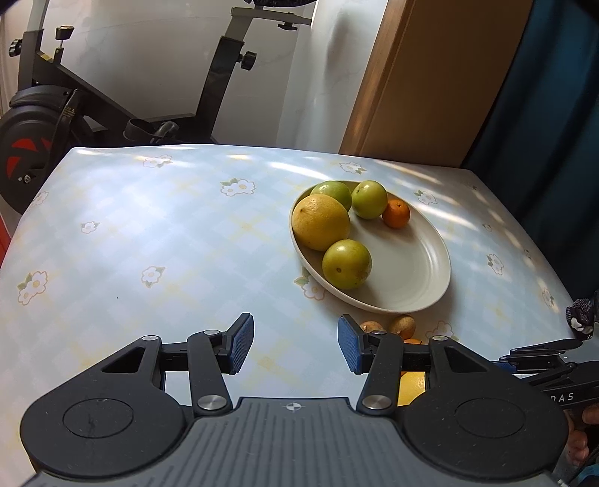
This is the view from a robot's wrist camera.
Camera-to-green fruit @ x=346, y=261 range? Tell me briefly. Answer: Around 24.4 cm.
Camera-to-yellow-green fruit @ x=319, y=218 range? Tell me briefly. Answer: Around 25.9 cm.
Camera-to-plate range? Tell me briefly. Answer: Around 30.7 cm.
